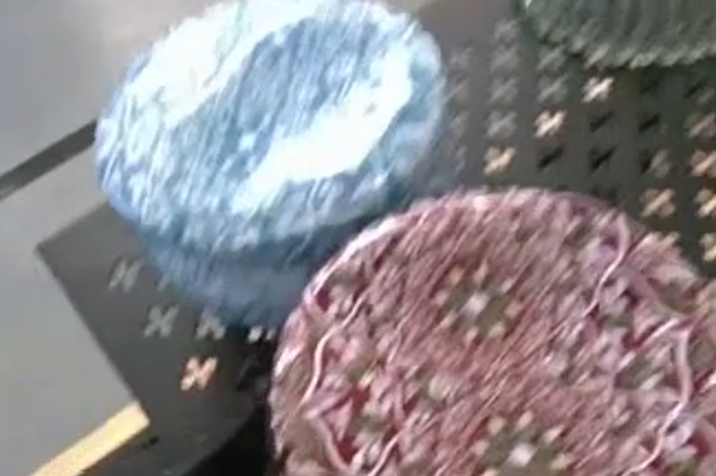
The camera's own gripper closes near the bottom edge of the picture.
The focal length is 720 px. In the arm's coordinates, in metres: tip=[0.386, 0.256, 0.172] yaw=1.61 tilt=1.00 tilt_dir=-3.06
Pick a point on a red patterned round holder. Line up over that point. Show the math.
Red patterned round holder: at (514, 402)
Where the gripper would land: (494, 455)
Offset right in the picture: about 0.002 m
Offset up in the picture: about -0.004 m
Picture right, in the arm's axes = (cos(yaw), sin(yaw)) = (cos(1.61), sin(1.61)) = (-0.039, 0.999)
Picture up, in the arm's axes = (-sin(yaw), cos(yaw)) = (-0.999, -0.039)
Move = offset right * picture right + offset up * picture up = 0.002 * (-0.039, 0.999) + (-0.004) * (-0.999, -0.039) = (0.004, 0.002) m
Target = tip + move = (0.386, 0.256) + (0.004, 0.002) = (0.390, 0.258) m
Length of the move = sqrt(0.004^2 + 0.002^2) = 0.004 m
Lined up before the move (within 0.02 m)? 0.004 < 0.02, so yes
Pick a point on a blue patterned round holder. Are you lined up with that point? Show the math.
Blue patterned round holder: at (269, 124)
Where the gripper would land: (494, 455)
Offset right in the picture: about -0.033 m
Offset up in the picture: about 0.041 m
Picture right, in the arm's axes = (cos(yaw), sin(yaw)) = (cos(1.61), sin(1.61)) = (-0.039, 0.999)
Picture up, in the arm's axes = (-sin(yaw), cos(yaw)) = (-0.999, -0.039)
Move = offset right * picture right + offset up * picture up = -0.033 * (-0.039, 0.999) + 0.041 * (-0.999, -0.039) = (-0.040, -0.035) m
Target = tip + move = (0.386, 0.256) + (-0.040, -0.035) = (0.346, 0.221) m
Length of the move = sqrt((-0.040)^2 + (-0.035)^2) = 0.053 m
Lined up (within 0.02 m)? 0.053 >= 0.02, so no
